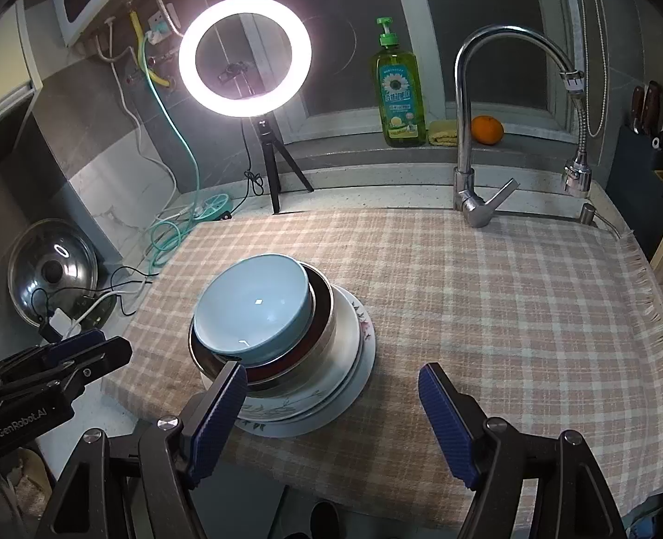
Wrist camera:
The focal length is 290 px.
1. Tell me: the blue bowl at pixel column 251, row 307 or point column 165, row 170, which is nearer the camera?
The blue bowl at pixel column 251, row 307.
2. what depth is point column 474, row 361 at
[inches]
10.6 inches.
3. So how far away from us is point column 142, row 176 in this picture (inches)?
26.0 inches.
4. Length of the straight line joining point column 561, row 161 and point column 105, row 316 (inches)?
43.4 inches.
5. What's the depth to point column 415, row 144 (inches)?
21.4 inches.
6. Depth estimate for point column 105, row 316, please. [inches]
21.0 inches.
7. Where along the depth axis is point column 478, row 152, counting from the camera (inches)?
19.6 inches.
